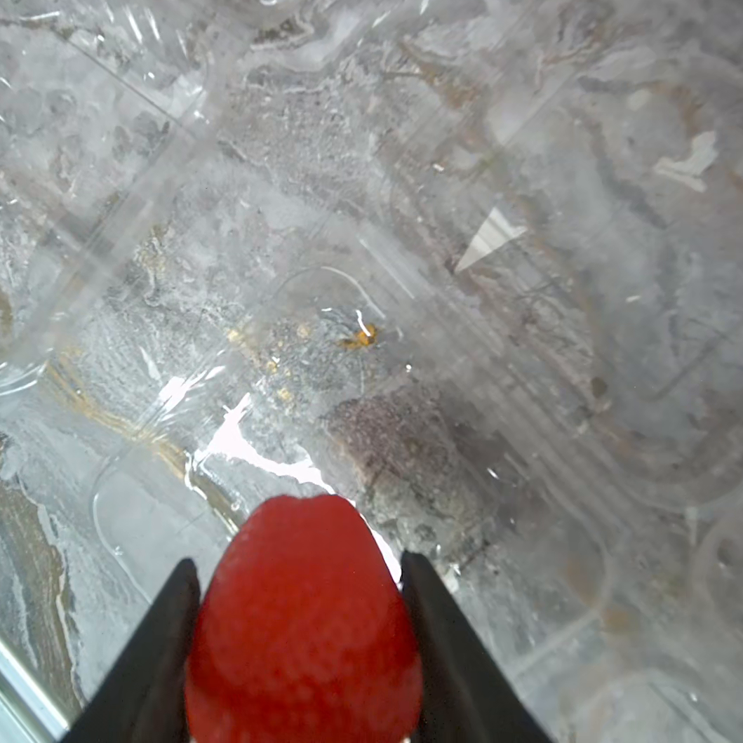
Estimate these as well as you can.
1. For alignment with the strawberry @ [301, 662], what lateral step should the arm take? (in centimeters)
left 0.1 centimetres
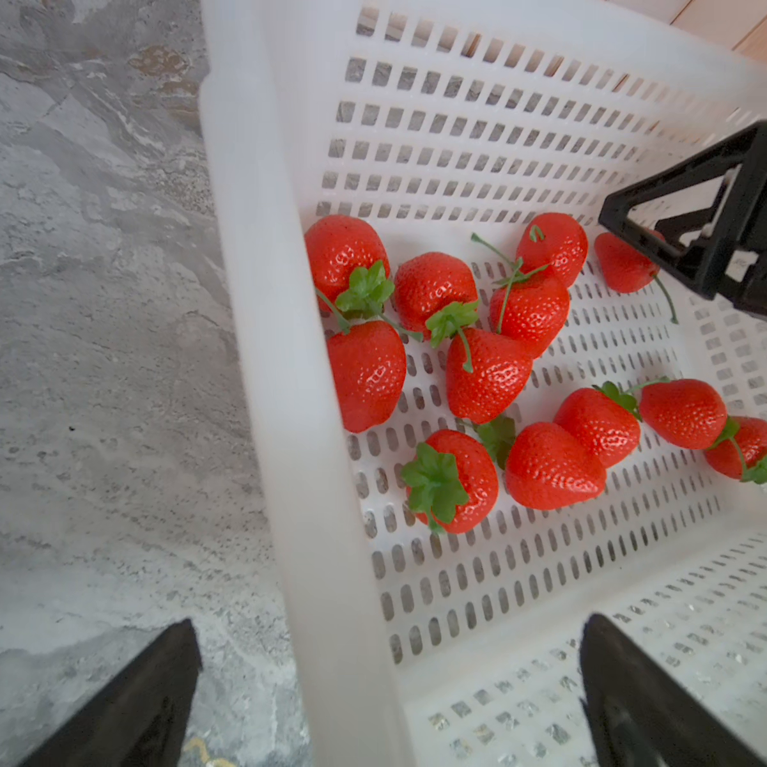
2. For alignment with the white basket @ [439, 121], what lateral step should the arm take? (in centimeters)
right 2.0 centimetres
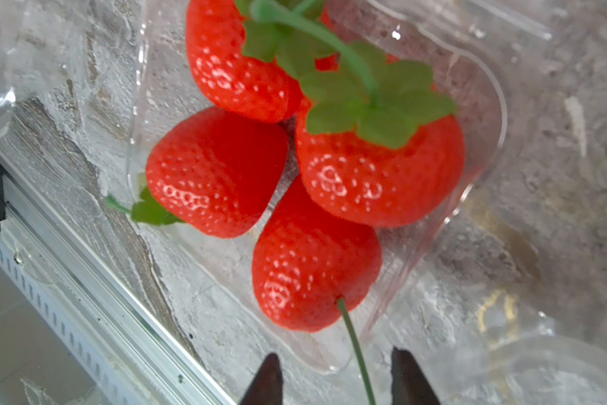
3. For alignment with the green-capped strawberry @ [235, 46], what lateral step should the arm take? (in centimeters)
left 2.5 centimetres
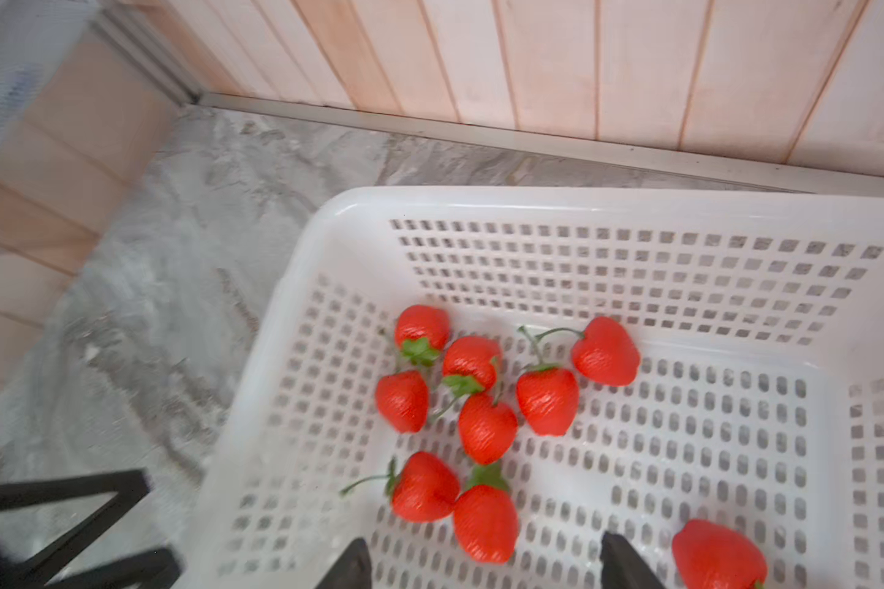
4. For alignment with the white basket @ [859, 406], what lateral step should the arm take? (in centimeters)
right 20.5 centimetres
